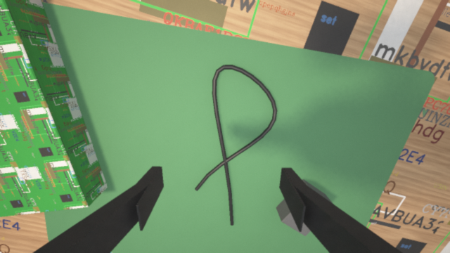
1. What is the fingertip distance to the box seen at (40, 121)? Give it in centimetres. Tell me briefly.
roughly 17.2 centimetres
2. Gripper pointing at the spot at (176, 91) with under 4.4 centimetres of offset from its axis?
Nope.
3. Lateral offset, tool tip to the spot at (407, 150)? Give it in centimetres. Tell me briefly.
From here, 21.4 centimetres right.
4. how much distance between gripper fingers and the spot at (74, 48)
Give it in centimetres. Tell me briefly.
Approximately 19.1 centimetres.
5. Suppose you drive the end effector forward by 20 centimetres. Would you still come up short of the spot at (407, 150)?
Nope.
